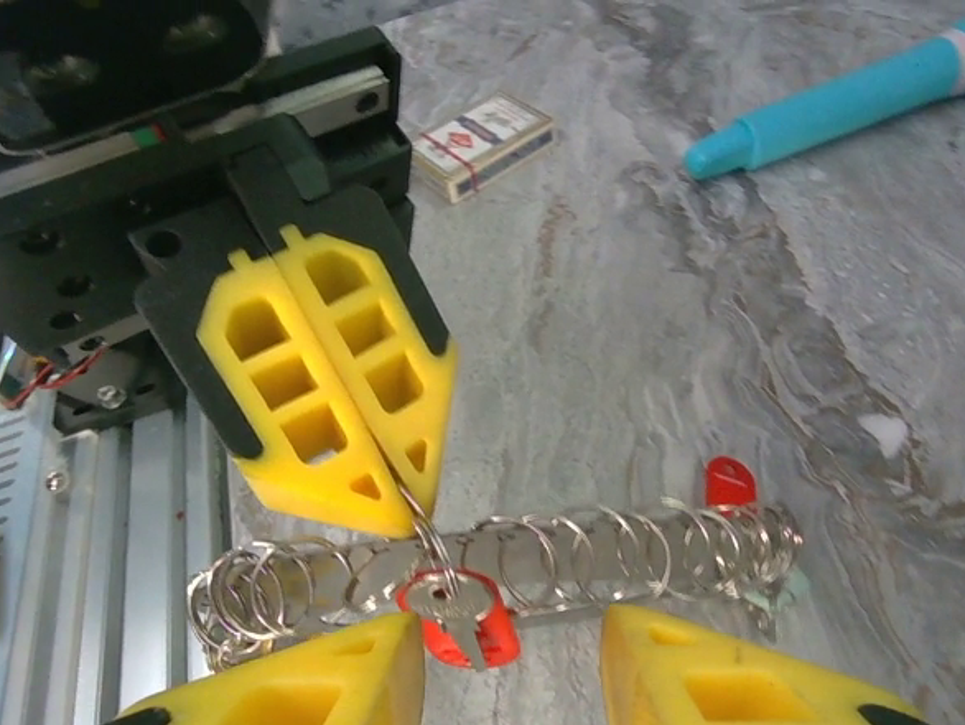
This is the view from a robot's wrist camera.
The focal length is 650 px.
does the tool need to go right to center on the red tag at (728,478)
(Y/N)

Y

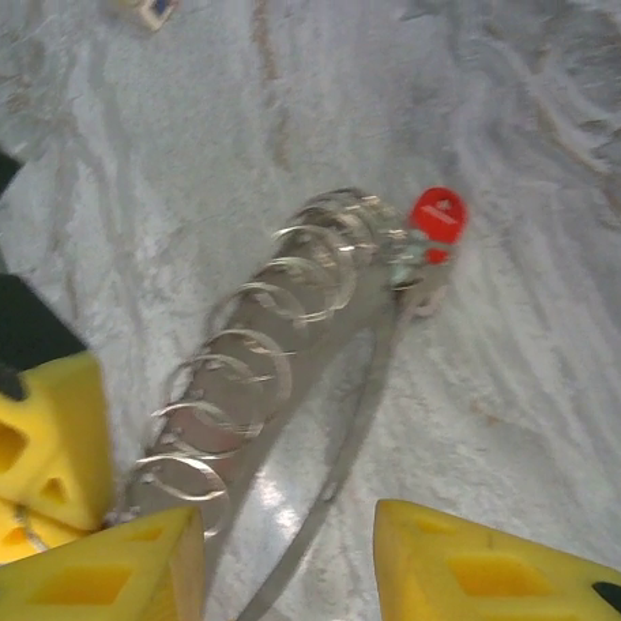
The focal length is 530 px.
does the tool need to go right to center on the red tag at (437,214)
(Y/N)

Y

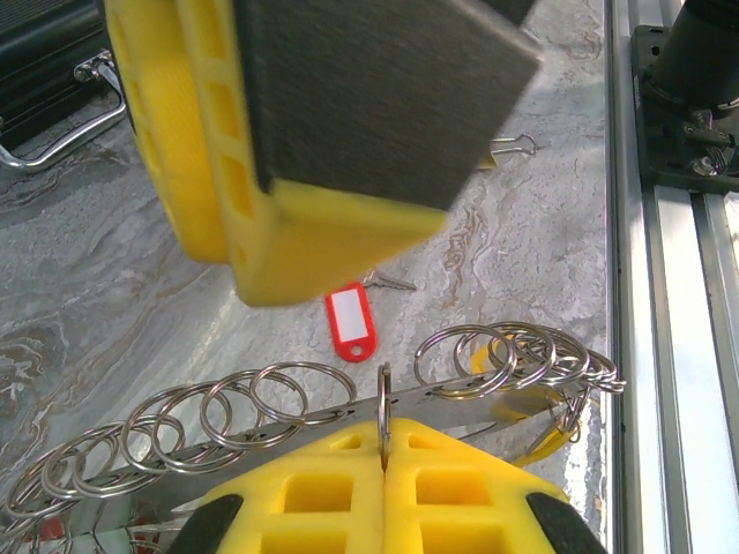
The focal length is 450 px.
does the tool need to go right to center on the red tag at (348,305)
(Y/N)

N

